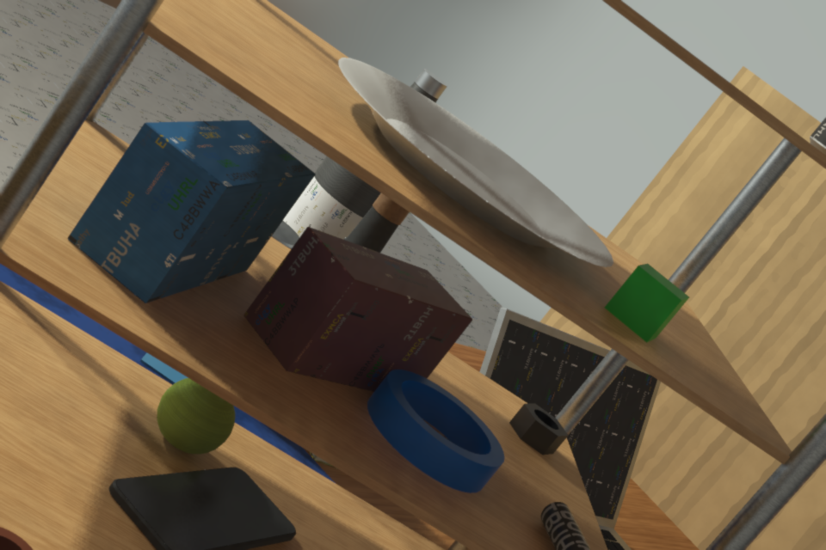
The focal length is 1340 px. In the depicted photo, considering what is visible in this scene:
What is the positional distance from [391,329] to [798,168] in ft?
3.254

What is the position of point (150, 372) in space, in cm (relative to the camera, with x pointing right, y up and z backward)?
(-22.0, -8.2, -112.4)

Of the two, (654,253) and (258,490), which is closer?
(258,490)

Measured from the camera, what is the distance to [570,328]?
188.8 centimetres

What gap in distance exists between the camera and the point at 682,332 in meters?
0.960

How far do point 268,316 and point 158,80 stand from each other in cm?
511.7

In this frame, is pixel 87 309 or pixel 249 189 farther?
pixel 249 189

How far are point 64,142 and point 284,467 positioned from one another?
0.477m

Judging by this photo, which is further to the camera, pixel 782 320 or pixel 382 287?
pixel 782 320

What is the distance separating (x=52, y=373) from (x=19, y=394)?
0.193 feet

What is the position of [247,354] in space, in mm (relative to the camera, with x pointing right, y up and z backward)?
(-106, -51, -854)

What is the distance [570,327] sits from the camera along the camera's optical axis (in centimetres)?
188.8

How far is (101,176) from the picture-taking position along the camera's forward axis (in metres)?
0.958

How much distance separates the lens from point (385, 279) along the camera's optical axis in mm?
896

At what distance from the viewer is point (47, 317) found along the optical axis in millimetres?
1090

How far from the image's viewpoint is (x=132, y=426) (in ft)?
3.371

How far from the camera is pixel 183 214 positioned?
0.805m
